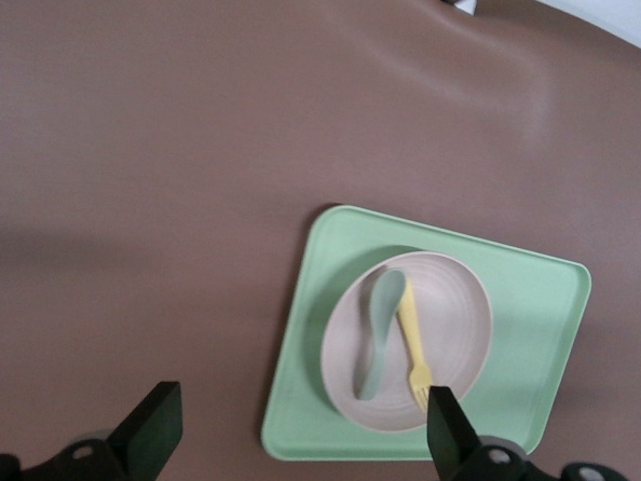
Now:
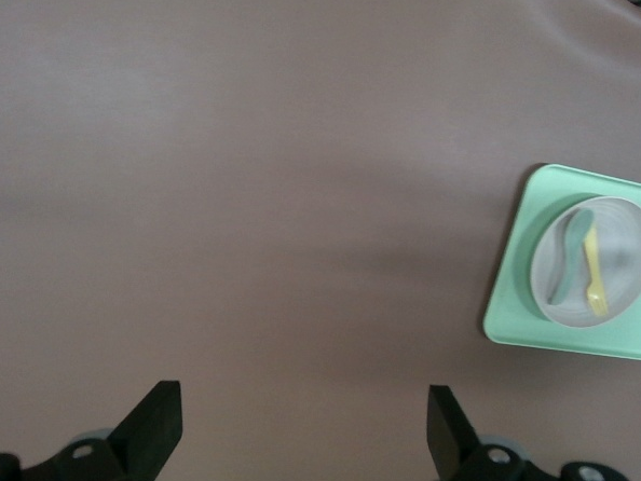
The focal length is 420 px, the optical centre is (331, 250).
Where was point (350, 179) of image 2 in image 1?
[1, 218]
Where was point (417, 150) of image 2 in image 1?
[126, 175]
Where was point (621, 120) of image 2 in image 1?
[437, 149]
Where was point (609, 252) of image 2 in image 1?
[434, 324]
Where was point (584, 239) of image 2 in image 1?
[397, 310]
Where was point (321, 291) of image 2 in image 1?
out of view
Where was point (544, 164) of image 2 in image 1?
[335, 205]
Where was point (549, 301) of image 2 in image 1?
[357, 395]
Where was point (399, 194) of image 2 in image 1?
[101, 244]
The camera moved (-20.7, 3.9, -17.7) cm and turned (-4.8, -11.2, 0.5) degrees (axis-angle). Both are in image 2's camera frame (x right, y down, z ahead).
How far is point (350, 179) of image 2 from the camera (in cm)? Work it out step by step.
Match in image 1: (1, 218)
Lens distortion: small
With the camera's turn undone = (1, 218) rotated by (4.8, 11.2, -0.5) degrees = (115, 190)
Disparity in x = 115 - 350 = -235 px
Pixels from centre = 115 - 331 = -216 px
Depth = (focal length * move right - pixels from centre * move ahead) / disparity = (420 * (-20.7) - (-216) * (-17.7)) / (-235) = (-8694 - 3823.2) / (-235) = -12517.2 / (-235) = 53.3 cm
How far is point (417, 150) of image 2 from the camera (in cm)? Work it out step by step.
Match in image 1: (126, 175)
Lens distortion: small
With the camera's turn undone = (126, 175) rotated by (4.8, 11.2, -0.5) degrees = (217, 146)
Disparity in x = 217 - 417 = -200 px
Pixels from centre = 217 - 331 = -114 px
Depth = (focal length * move right - pixels from centre * move ahead) / disparity = (420 * (-20.7) - (-114) * (-17.7)) / (-200) = (-8694 - 2017.8) / (-200) = -10711.8 / (-200) = 53.6 cm
